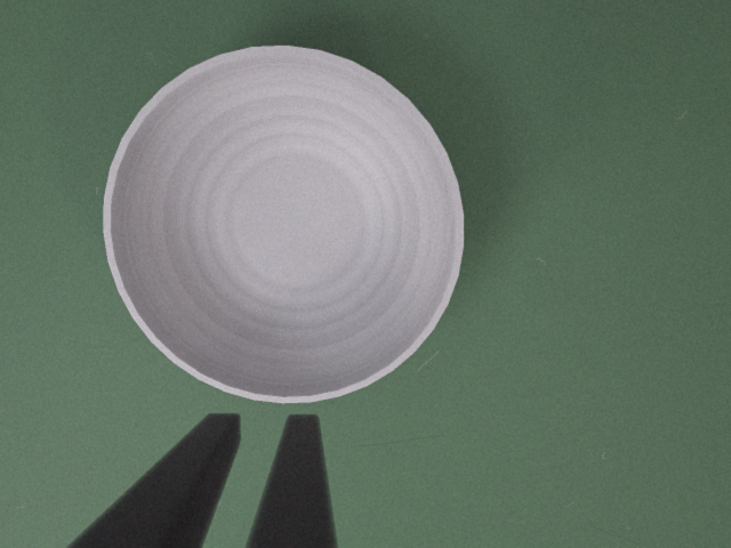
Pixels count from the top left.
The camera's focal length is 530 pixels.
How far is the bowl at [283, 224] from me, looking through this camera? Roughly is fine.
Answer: About 10 inches
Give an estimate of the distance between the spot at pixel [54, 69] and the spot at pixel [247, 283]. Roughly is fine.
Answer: About 5 inches
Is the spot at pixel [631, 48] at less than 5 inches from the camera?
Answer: No
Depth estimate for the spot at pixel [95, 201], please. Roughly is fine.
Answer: About 10 inches
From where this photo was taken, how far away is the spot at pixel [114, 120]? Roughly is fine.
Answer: About 10 inches
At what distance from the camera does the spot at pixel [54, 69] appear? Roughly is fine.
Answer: About 10 inches
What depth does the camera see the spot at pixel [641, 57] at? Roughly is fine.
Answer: About 10 inches
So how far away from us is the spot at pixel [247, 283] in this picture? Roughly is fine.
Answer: About 10 inches
